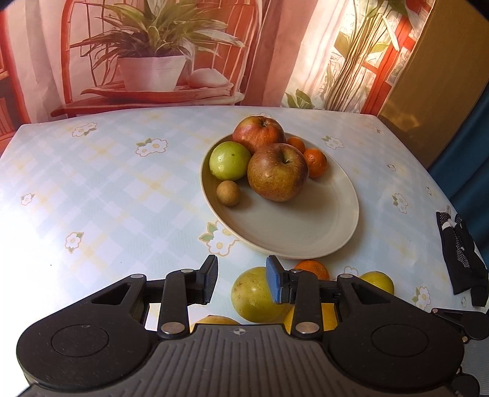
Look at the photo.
Suppose a pointer is wrongly resting on the green fruit at pixel <229, 157> instead of the orange at pixel <314, 157>. To fix it, should it slide left or right in the picture?
=> right
Reading this image like a line of Arabic text, which would you reach first, the orange at pixel <314, 157> or the green fruit at pixel <229, 157>?
=> the orange
